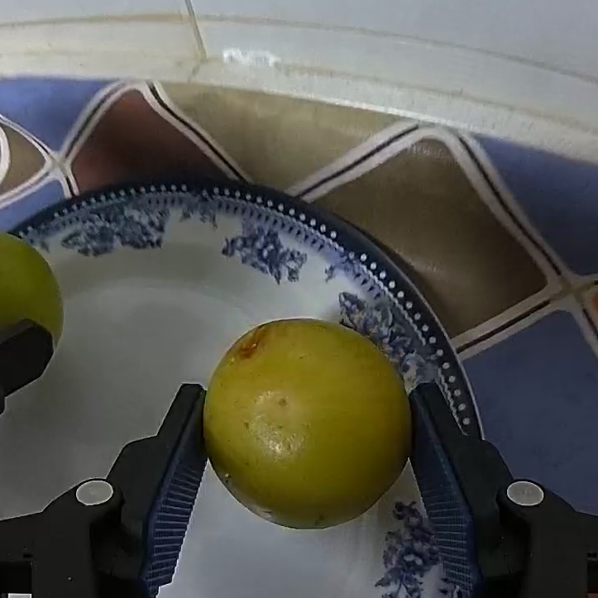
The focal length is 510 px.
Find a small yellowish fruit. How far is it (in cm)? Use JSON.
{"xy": [308, 414], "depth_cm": 9.8}
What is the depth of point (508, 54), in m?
0.138
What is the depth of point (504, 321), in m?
0.158
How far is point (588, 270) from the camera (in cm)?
14.5
